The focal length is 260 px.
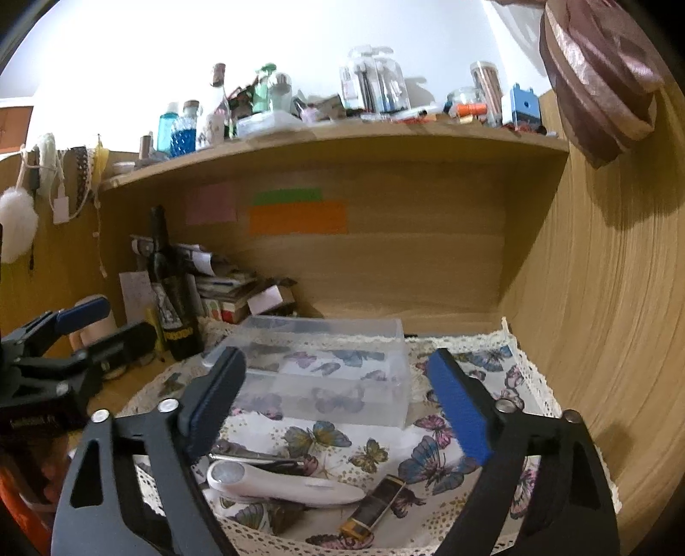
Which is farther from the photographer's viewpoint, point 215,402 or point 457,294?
point 457,294

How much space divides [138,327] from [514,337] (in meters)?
0.47

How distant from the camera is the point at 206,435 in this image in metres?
0.07

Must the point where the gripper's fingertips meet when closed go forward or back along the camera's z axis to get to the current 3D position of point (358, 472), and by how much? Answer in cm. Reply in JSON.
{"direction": "forward", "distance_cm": 9.4}

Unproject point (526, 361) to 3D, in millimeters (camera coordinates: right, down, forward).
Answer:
(288, 117, 311)

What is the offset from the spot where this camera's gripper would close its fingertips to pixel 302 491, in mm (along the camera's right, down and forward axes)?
(-30, 150, 54)

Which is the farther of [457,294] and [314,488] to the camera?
[457,294]

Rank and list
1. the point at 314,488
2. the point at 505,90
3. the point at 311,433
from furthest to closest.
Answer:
the point at 505,90, the point at 311,433, the point at 314,488

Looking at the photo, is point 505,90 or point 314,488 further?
point 505,90

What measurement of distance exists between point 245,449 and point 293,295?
1.149 ft

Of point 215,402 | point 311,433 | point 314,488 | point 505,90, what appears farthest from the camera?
point 505,90

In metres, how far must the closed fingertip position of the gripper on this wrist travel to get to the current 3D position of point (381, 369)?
0.30

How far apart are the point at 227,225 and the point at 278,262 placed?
0.479 feet

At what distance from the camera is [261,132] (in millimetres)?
253

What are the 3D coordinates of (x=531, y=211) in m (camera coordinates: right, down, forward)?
(0.310, -0.113, 0.322)

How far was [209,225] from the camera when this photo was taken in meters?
0.55

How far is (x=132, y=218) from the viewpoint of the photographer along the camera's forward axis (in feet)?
1.46

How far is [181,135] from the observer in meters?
0.32

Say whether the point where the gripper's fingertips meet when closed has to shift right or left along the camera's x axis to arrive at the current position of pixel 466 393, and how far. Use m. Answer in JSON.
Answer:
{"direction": "right", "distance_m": 0.044}

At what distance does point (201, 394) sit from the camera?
75 millimetres

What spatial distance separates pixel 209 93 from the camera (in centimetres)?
30.6

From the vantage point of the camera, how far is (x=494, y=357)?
1.250 feet

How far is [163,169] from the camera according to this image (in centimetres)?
30.1

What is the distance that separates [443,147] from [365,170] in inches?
7.39

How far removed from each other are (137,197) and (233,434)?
526 mm

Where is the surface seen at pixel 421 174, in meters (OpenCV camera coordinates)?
(0.157, -0.201, 0.439)

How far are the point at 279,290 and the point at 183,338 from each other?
0.677 feet
